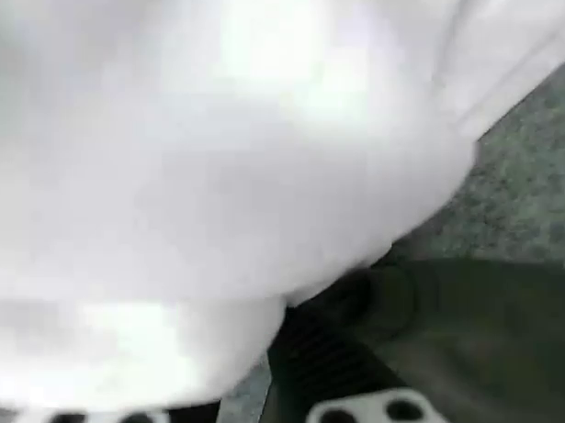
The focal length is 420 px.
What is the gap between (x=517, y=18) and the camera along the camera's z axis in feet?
0.331

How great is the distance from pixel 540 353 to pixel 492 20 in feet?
0.292

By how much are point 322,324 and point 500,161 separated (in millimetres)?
66

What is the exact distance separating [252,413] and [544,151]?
12.6cm

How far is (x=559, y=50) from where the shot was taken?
0.104m

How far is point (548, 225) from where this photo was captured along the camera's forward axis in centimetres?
12.3

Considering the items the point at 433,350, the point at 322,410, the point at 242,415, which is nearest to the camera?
the point at 322,410

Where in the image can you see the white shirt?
(215,173)

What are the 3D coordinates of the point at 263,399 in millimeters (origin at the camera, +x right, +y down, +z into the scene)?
(-7, 67, 149)

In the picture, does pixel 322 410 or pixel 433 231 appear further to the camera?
pixel 433 231

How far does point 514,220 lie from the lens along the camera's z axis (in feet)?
0.402

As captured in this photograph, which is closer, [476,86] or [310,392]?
[310,392]

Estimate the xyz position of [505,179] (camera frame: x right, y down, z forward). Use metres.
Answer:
(0.061, -0.009, 0.117)

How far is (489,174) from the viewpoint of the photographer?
117mm

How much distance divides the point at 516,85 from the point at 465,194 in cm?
3.1

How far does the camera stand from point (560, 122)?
0.365ft

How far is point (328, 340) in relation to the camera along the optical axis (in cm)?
9.3

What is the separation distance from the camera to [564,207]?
0.121 metres
